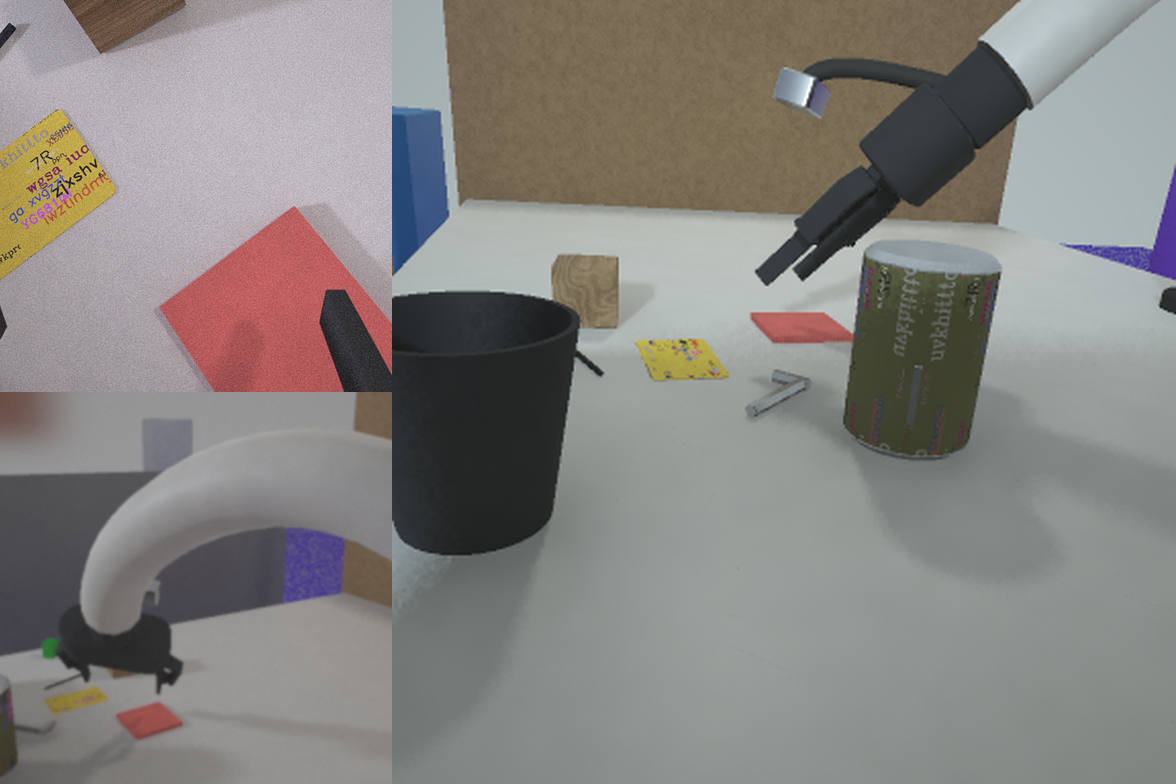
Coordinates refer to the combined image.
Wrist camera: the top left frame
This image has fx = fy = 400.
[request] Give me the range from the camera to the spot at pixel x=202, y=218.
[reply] About 17.6 centimeters
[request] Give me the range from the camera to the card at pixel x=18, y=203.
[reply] About 19.1 centimeters
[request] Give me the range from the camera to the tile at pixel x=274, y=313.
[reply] About 15.8 centimeters
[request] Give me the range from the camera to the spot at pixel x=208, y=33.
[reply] About 19.6 centimeters
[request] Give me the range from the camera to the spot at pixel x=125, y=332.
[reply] About 17.1 centimeters
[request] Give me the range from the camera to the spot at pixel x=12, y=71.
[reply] About 20.8 centimeters
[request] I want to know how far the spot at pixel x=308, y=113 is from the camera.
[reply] About 17.9 centimeters
